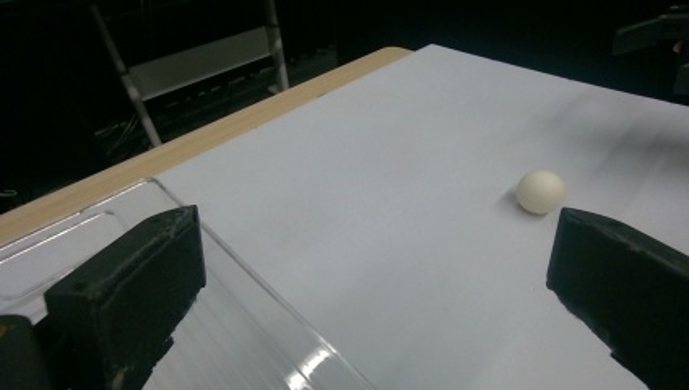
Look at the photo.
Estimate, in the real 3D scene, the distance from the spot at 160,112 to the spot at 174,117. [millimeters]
Close to 115 millimetres.
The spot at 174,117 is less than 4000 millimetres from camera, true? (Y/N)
Y.
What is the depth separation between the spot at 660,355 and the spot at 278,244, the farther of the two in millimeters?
Depth difference is 264 millimetres.
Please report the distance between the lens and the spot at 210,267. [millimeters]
About 308 millimetres.
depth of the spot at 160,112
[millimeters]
The camera is 1924 millimetres from the spot at 160,112.
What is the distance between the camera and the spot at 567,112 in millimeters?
468 millimetres or so.
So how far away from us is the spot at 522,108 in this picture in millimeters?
The camera is 482 millimetres from the spot at 522,108.
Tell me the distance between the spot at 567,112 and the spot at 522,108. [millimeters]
The distance is about 57 millimetres.
